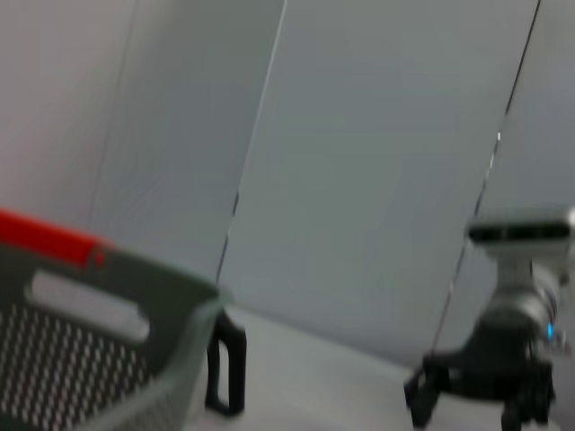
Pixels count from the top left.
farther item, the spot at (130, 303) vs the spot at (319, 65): the spot at (319, 65)
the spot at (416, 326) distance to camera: 87.2 centimeters
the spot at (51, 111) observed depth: 51.5 centimeters
